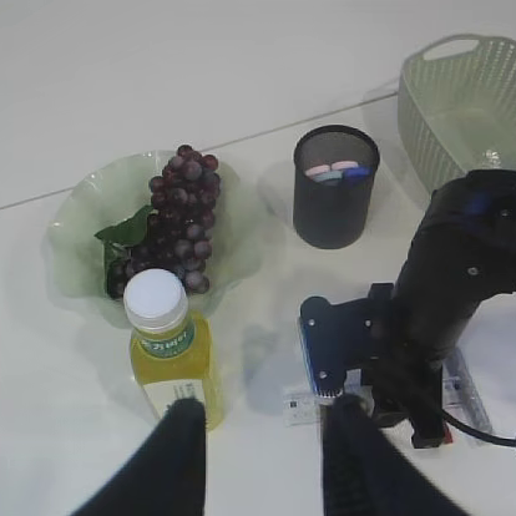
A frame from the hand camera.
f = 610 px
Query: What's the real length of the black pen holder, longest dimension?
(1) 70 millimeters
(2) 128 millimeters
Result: 2
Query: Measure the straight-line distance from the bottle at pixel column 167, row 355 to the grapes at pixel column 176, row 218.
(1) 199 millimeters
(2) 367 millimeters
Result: 1
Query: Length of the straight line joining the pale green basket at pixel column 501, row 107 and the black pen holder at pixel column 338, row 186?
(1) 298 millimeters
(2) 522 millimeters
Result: 1
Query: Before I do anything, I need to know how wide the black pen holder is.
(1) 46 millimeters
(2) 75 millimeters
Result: 2
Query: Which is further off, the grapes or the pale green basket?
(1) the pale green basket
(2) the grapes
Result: 1
